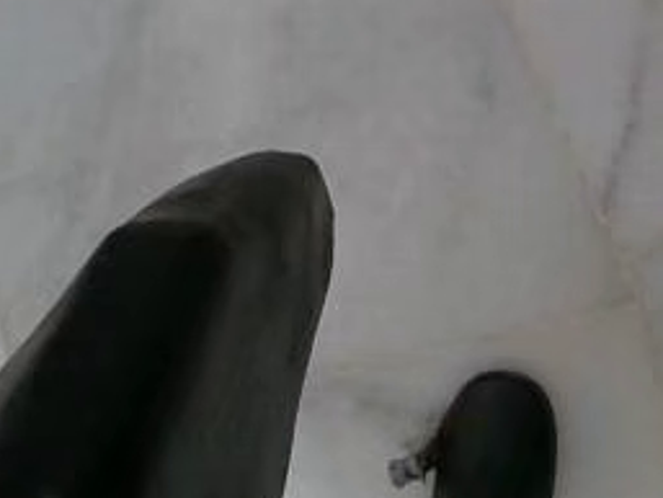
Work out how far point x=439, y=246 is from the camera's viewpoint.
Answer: ~26.5 inches
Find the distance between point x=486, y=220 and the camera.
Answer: ~26.2 inches
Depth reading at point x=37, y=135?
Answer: ~29.1 inches
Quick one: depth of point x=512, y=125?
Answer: ~26.1 inches
